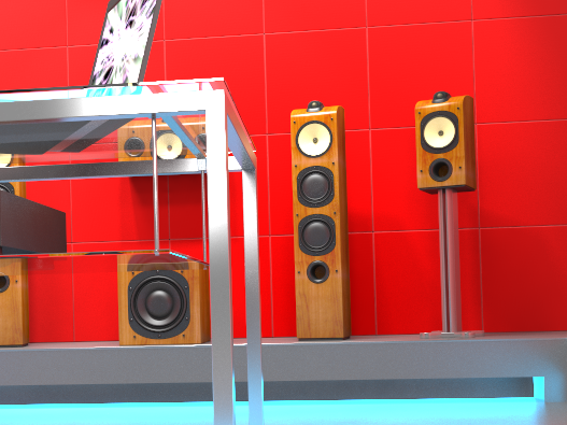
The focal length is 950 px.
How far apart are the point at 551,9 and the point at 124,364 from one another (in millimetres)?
2635

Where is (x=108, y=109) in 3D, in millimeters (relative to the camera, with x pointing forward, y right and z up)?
(1198, -221, 130)

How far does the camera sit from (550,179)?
467cm

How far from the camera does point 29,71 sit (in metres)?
4.84

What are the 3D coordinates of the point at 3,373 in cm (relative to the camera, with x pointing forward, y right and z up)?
(390, -118, -68)

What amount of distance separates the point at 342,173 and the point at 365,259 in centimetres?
57

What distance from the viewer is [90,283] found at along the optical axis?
4717mm

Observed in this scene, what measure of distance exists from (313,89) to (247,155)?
10.7 ft

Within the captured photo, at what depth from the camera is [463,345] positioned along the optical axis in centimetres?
383

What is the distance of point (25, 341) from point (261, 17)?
196cm

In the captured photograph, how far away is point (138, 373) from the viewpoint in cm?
388

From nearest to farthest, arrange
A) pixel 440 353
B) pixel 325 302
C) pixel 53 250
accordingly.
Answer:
pixel 53 250 < pixel 440 353 < pixel 325 302

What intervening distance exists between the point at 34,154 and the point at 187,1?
3.30m

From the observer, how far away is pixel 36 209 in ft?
4.66

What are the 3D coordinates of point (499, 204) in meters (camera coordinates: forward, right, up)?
(4.67, 1.02, 0.03)

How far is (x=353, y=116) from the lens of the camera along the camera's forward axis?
4739 mm

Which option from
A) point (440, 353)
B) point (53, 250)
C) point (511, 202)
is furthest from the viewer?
point (511, 202)

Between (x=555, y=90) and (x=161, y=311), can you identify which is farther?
(x=555, y=90)

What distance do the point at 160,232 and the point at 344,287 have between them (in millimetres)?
1049

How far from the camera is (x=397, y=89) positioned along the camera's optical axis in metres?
4.74

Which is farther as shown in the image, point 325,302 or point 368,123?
point 368,123

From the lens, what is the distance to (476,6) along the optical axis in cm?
476
